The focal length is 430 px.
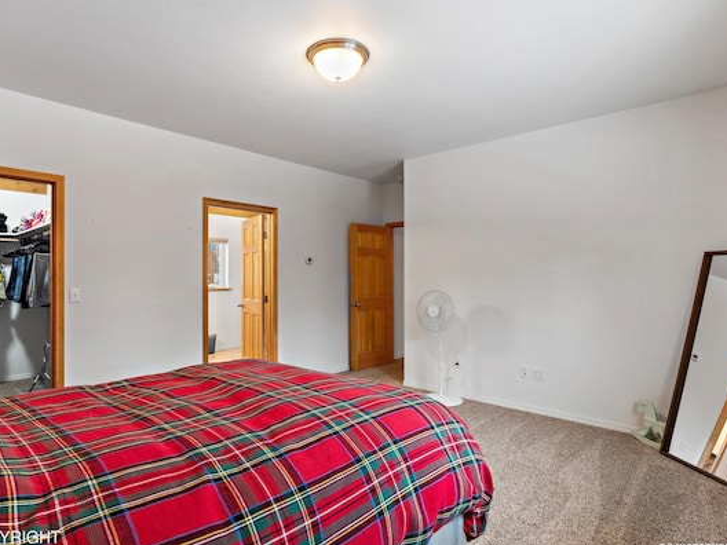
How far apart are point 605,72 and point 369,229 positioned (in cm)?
319

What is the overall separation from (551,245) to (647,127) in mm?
1091

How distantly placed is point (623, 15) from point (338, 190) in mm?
3528

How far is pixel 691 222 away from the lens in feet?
10.2

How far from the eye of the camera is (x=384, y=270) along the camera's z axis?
5766 mm

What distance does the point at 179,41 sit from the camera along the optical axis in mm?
2269

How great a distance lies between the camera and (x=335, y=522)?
1120 mm

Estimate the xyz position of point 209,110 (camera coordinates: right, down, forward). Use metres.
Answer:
(-1.17, -1.23, 3.22)

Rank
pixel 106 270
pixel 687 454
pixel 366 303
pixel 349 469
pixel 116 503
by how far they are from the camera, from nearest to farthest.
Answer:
pixel 116 503
pixel 349 469
pixel 687 454
pixel 106 270
pixel 366 303

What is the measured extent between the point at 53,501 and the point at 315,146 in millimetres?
3694

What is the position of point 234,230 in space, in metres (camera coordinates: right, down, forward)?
(-2.04, -0.66, 6.73)

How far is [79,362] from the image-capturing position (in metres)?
3.12

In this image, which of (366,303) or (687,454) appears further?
(366,303)

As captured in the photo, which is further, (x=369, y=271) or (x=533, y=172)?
(x=369, y=271)

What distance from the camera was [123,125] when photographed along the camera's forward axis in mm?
3385

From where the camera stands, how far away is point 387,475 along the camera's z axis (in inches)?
51.3

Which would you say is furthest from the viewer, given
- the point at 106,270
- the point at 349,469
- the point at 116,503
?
the point at 106,270

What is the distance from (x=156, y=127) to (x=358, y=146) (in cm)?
180

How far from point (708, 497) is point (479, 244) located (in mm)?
2444

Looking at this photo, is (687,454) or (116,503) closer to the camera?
(116,503)

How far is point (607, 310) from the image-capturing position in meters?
3.43

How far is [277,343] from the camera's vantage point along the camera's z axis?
14.8ft

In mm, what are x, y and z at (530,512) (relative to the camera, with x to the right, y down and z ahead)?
(830, 1197, 2179)
